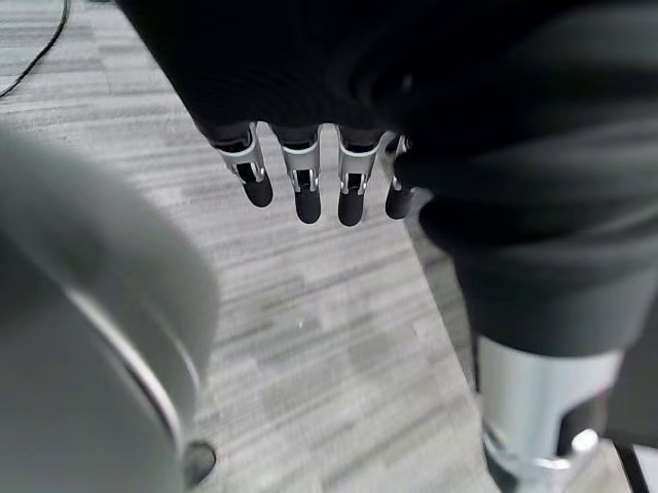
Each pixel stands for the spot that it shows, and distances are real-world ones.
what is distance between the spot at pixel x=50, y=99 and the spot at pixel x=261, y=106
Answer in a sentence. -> distance from the spot at pixel x=50, y=99 to the spot at pixel x=261, y=106 is roughly 714 millimetres
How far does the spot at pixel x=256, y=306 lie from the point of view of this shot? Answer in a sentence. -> In camera coordinates, the spot at pixel x=256, y=306 has a depth of 587 millimetres.
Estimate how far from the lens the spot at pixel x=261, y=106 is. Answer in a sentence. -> The spot at pixel x=261, y=106 has a depth from the camera of 75 millimetres.
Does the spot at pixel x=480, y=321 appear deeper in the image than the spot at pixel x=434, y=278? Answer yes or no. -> No
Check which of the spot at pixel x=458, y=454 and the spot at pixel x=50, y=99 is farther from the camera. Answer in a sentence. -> Given the spot at pixel x=458, y=454 and the spot at pixel x=50, y=99, the farther one from the lens is the spot at pixel x=458, y=454.
